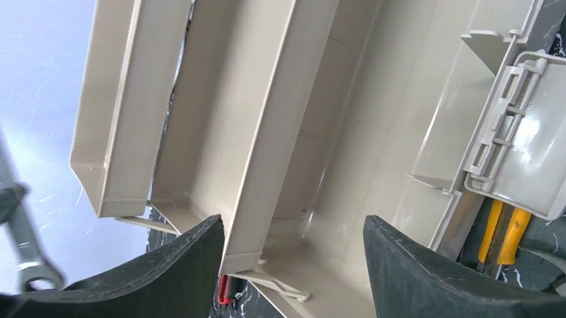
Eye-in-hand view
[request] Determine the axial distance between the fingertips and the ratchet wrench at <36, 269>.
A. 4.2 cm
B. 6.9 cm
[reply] A
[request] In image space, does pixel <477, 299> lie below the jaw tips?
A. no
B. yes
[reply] B
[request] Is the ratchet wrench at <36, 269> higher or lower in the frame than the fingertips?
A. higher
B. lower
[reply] B
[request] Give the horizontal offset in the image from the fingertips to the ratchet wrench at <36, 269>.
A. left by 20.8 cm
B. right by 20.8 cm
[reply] A
